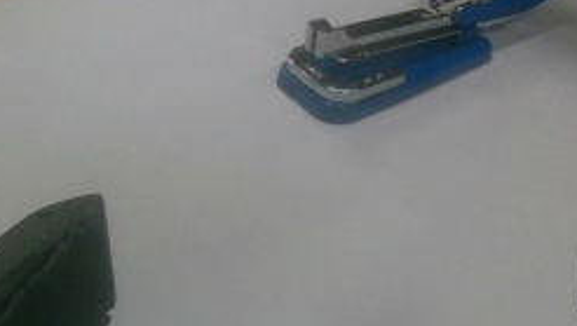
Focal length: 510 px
### the depth at the spot at (x=432, y=320)? (Unit: m)
About 0.176 m

### Give me the depth of the spot at (x=26, y=207). (Unit: m)
About 0.209 m

### Does the spot at (x=294, y=62) lie beyond 0.18 m of the camera? Answer yes or no.
Yes

### Give me the range from the camera to the spot at (x=146, y=223). (Unit: m)
About 0.204 m

